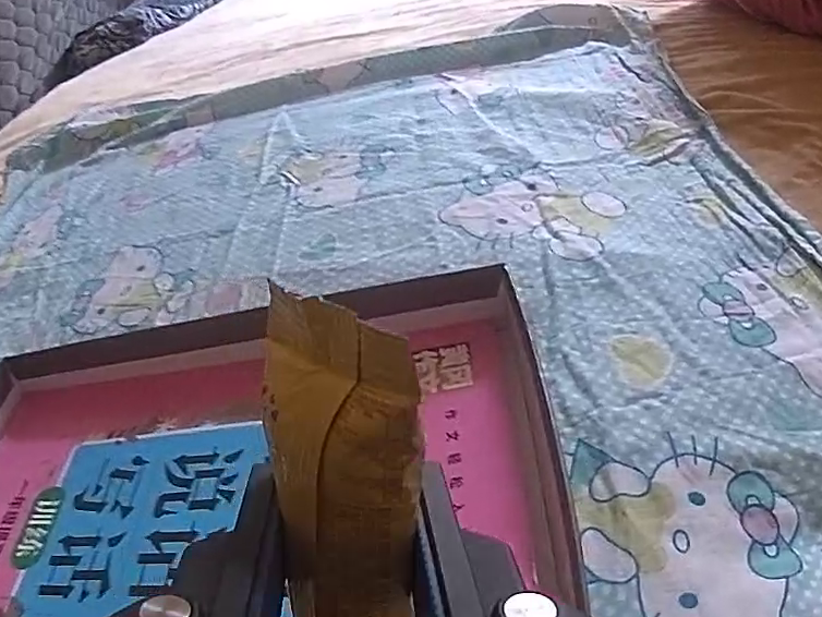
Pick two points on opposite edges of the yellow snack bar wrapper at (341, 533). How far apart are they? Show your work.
Real span ~ 2.0 cm
Opposite edges: (287, 537), (414, 529)
Span in the image = sqrt((414 - 287)**2 + (537 - 529)**2) = 127 px
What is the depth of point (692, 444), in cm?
24.4
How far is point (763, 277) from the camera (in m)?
0.307
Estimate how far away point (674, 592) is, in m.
0.197
